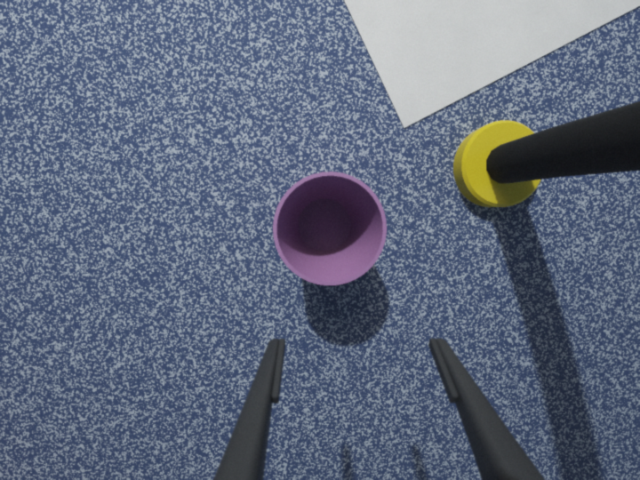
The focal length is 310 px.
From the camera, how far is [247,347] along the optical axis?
0.350 m

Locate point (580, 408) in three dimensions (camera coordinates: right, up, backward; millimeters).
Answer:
(315, -204, -370)

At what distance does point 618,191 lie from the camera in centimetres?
34.8

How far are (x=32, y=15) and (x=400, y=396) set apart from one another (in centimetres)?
57.0

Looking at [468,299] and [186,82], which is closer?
[186,82]

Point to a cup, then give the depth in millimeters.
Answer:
[330,228], 337 millimeters

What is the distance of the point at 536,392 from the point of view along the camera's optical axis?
36.7cm

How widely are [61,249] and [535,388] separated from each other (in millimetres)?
566

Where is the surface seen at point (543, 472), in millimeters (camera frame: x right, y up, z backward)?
(275, -286, -376)

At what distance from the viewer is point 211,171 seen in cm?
33.2

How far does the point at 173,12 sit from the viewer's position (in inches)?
12.46

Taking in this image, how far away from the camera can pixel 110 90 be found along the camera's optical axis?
0.321 m

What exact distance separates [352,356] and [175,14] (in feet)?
1.363

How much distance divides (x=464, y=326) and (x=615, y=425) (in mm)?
231

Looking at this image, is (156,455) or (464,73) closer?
(464,73)

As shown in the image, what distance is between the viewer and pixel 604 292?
0.358m

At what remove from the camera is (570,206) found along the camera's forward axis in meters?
0.348
